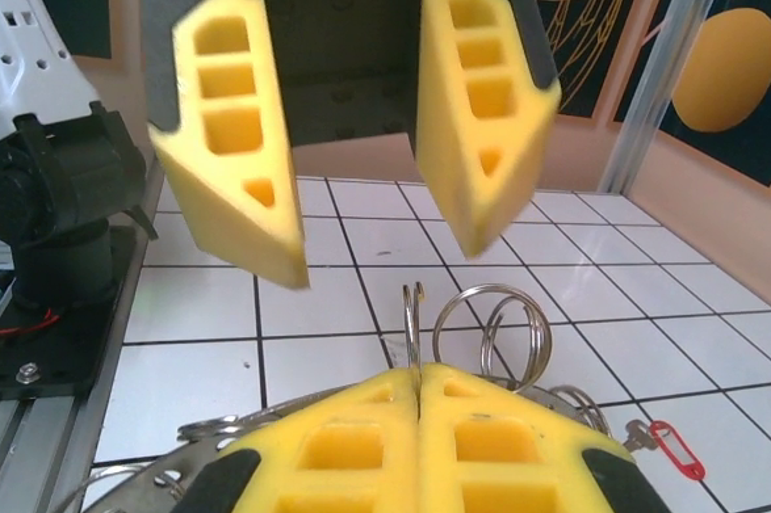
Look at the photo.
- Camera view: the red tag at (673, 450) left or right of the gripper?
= right
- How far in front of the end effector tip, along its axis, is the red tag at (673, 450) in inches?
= 8
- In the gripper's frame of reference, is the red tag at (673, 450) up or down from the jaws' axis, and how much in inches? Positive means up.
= -11
